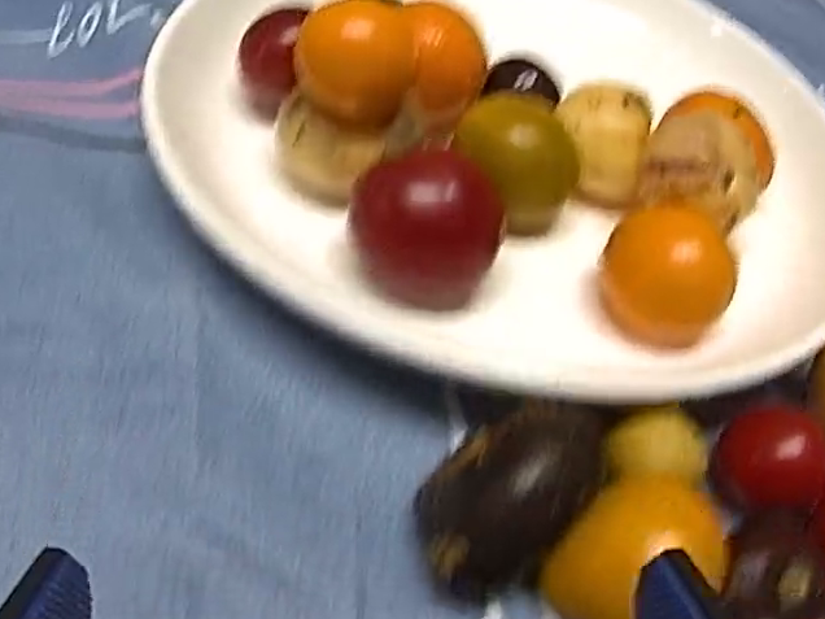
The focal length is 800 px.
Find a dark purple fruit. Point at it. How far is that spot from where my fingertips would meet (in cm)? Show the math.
Where the fingertips would meet: at (357, 548), depth ≈ 13.1 cm
Dark purple fruit: at (514, 487), depth ≈ 15.7 cm
Forward = object depth - fingertip depth = 15.7 - 13.1 = 2.6 cm
Right of the fingertips ≈ 3.1 cm
Down from the fingertips ≈ -0.5 cm
Distance = sqrt(forward^2 + right^2 + down^2) = sqrt(2.6^2 + 3.1^2 + (-0.5)^2) = 4.1 cm
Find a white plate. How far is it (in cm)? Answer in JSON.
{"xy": [593, 17], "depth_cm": 32.7}
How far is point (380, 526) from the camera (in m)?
0.185
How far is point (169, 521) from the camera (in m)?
0.179
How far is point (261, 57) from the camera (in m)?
0.250
